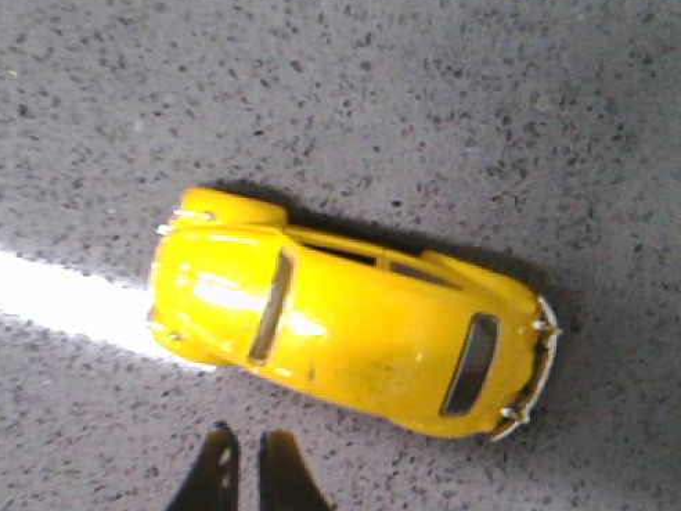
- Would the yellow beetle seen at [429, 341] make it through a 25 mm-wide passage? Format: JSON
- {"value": false}
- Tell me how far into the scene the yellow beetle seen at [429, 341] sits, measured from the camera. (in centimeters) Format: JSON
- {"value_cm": 15.9}
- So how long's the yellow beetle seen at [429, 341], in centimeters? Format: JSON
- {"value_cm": 10.7}
